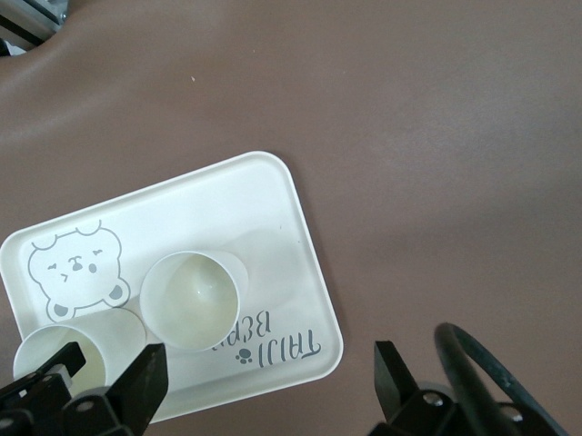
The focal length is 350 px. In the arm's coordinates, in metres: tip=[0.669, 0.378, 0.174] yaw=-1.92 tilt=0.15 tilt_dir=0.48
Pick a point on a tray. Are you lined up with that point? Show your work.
Tray: pixel (237, 206)
Going straight down, the gripper lands at: (300, 279)
Error right in the image ~ -0.059 m
Error up in the image ~ 0.070 m
Image right, in the arm's axes = (cos(yaw), sin(yaw)) = (cos(-1.92), sin(-1.92)) = (-0.342, -0.940)
Image up, in the arm's axes = (-sin(yaw), cos(yaw)) = (0.940, -0.342)
Move = error right * image right + error up * image up = -0.059 * (-0.342, -0.940) + 0.070 * (0.940, -0.342) = (0.086, 0.032) m
Target = tip + move = (0.669, 0.378) + (0.086, 0.032) = (0.755, 0.410) m
Distance to move = sqrt(0.086**2 + 0.032**2) = 0.092 m
Lined up (within 0.02 m)? 0.092 >= 0.02, so no
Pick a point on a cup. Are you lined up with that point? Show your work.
Cup: pixel (193, 290)
Going straight down, the gripper lands at: (300, 279)
Error right in the image ~ -0.105 m
Error up in the image ~ -0.010 m
Image right, in the arm's axes = (cos(yaw), sin(yaw)) = (cos(-1.92), sin(-1.92)) = (-0.342, -0.940)
Image up, in the arm's axes = (-sin(yaw), cos(yaw)) = (0.940, -0.342)
Move = error right * image right + error up * image up = -0.105 * (-0.342, -0.940) + (-0.010) * (0.940, -0.342) = (0.027, 0.102) m
Target = tip + move = (0.669, 0.378) + (0.027, 0.102) = (0.696, 0.480) m
Distance to move = sqrt(0.027**2 + 0.102**2) = 0.106 m
Lined up (within 0.02 m)? 0.106 >= 0.02, so no
